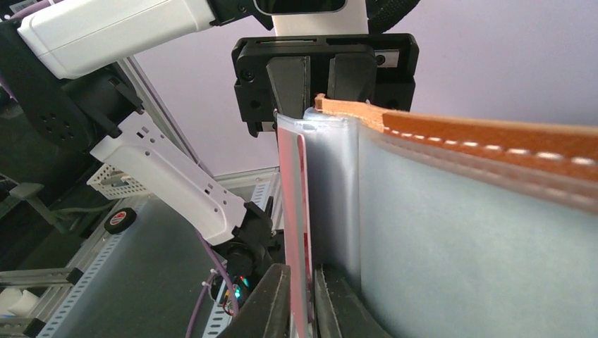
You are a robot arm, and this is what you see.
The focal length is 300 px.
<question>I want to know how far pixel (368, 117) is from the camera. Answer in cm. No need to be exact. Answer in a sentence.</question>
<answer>In camera coordinates, pixel (368, 117) has a depth of 7 cm.</answer>
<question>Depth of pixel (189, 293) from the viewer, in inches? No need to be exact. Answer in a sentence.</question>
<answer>From where the picture was taken, pixel (189, 293) is about 22 in away.</answer>
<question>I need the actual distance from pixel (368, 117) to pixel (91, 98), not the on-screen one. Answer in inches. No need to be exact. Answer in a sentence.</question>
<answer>From pixel (368, 117) to pixel (91, 98) it is 13 in.</answer>
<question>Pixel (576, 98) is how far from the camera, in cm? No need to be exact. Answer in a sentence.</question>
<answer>Measured from the camera, pixel (576, 98) is 55 cm away.</answer>
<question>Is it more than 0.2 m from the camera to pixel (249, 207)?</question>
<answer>yep</answer>
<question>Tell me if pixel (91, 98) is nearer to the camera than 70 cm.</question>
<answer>yep</answer>
